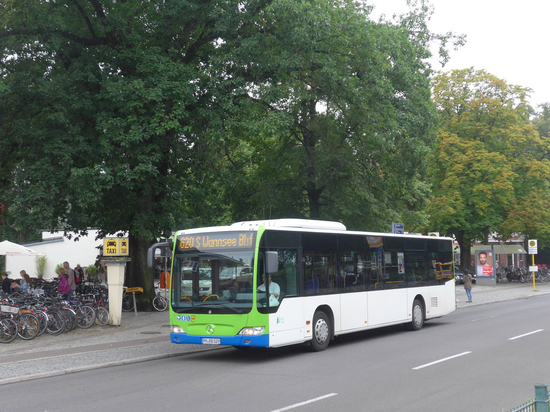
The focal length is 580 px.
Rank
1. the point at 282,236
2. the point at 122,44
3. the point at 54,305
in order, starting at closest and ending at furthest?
the point at 282,236, the point at 54,305, the point at 122,44

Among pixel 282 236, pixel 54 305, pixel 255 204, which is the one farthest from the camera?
pixel 255 204

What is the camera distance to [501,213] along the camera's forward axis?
42.8 metres

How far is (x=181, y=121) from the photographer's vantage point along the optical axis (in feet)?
63.0

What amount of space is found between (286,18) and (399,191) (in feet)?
30.5

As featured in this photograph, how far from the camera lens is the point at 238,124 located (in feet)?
60.2

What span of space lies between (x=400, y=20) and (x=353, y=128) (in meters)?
6.26

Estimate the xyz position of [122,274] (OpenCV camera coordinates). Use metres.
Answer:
(-4.75, 2.14, 18.08)

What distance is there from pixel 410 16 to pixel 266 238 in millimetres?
16672

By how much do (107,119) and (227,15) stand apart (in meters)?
5.01

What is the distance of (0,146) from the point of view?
18.9 metres

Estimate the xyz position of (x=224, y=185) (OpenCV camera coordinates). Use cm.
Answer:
(-199, -82, 2291)

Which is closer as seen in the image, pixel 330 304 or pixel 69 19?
pixel 330 304

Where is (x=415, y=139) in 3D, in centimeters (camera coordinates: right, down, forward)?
(498, -237, 2067)

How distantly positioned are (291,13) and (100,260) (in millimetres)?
13539

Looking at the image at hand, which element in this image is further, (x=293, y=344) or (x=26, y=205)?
(x=26, y=205)

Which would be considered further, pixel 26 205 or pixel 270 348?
pixel 26 205

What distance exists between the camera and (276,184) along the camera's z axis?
24.3m

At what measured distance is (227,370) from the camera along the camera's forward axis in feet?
35.4

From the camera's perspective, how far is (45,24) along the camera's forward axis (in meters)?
17.2

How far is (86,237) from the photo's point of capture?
47.7 meters

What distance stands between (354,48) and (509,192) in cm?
2547

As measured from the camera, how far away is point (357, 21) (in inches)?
740
